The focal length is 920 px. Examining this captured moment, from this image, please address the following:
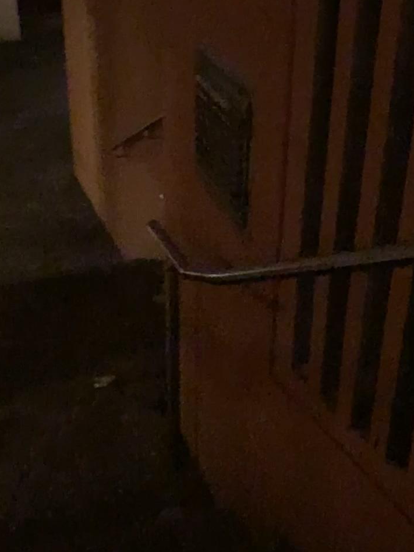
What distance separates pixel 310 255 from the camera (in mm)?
1991

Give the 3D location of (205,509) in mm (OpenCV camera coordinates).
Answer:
(-6, 745, 2899)

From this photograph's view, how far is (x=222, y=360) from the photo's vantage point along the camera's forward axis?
8.56ft

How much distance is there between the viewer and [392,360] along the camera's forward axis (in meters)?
1.83

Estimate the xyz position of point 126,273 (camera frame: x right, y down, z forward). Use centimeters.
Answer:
(-43, -1, 491)

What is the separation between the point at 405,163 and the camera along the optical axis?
1.69 meters

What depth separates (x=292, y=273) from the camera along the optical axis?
2073 mm

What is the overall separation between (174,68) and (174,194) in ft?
1.21

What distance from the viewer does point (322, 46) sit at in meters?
1.86

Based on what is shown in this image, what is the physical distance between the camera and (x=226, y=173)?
2.44 m

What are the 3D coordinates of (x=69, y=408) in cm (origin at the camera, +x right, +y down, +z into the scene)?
(-55, 53, 362)

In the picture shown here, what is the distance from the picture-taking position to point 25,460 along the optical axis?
331 cm

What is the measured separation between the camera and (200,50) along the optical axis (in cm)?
258
